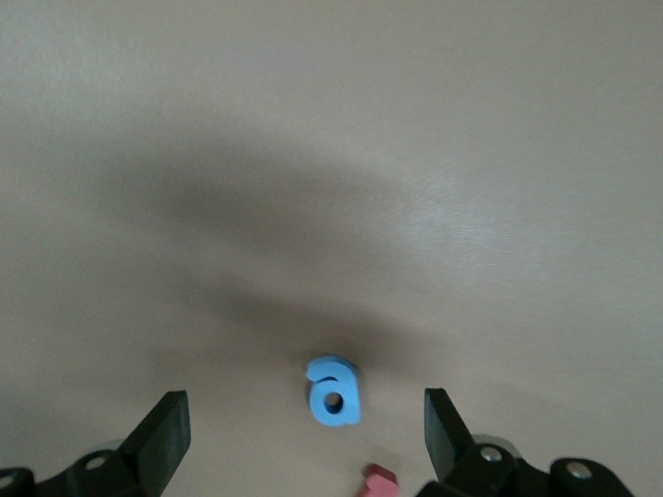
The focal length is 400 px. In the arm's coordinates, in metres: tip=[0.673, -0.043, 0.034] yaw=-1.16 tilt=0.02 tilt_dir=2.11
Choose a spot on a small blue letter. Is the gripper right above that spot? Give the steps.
Small blue letter: at (333, 375)
Where the gripper would land: (311, 366)
Gap right in the image ≈ 0.011 m
Gap up in the image ≈ -0.005 m
Image right, in the arm's axes = (cos(yaw), sin(yaw)) = (cos(-1.16), sin(-1.16)) = (0.399, -0.917)
Image up, in the arm's axes = (-sin(yaw), cos(yaw)) = (0.917, 0.399)
Move = gap right · image right + gap up · image up = 0.011 · (0.399, -0.917) + (-0.005) · (0.917, 0.399) = (0.000, -0.012) m
New position = tip + move = (0.673, -0.043) + (0.000, -0.012) = (0.673, -0.055) m
Distance to move = √(0.000² + (-0.012)²) = 0.012 m
Lined up (within 0.02 m)? 0.012 < 0.02, so yes
